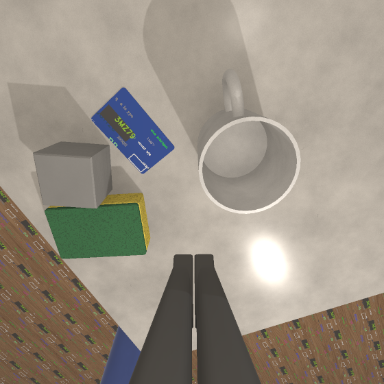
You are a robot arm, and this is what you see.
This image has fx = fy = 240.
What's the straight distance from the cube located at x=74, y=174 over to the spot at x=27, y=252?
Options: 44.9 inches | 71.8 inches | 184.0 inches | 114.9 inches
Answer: 44.9 inches
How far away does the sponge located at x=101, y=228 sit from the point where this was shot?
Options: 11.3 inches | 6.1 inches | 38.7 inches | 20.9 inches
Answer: 11.3 inches
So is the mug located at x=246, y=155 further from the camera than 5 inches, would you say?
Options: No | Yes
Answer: Yes
